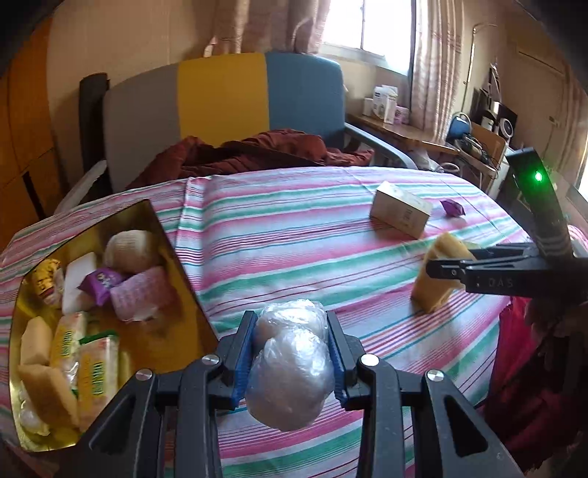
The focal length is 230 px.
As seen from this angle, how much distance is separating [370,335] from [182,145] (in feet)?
2.01

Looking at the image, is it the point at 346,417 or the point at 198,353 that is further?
the point at 198,353

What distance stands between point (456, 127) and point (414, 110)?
582mm

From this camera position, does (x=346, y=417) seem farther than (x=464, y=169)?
No

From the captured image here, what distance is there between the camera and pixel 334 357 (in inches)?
3.36

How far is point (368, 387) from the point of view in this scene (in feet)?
0.21

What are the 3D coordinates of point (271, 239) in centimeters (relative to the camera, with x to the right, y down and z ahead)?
(-2.3, -2.3, 29.9)

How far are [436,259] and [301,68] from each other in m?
1.01

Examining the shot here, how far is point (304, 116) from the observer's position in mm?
863

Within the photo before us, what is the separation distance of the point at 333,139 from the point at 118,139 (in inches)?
39.05

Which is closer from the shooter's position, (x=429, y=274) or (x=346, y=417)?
(x=346, y=417)

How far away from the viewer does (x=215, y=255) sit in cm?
27.4

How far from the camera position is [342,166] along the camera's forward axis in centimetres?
52.7

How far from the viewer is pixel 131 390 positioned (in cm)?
5.1

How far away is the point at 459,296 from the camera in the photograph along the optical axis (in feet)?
0.78

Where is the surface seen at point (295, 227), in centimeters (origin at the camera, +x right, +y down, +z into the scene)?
(1.0, -4.3, 32.3)

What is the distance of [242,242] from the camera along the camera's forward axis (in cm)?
29.0

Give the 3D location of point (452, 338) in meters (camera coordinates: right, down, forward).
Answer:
(0.185, 0.092, 0.193)

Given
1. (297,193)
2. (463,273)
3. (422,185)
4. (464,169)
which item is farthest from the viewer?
(464,169)

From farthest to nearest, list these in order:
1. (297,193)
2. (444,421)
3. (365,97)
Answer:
(365,97) → (297,193) → (444,421)

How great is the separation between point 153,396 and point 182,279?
141 mm

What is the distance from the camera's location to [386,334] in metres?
0.20

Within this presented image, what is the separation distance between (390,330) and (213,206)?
12.47 inches
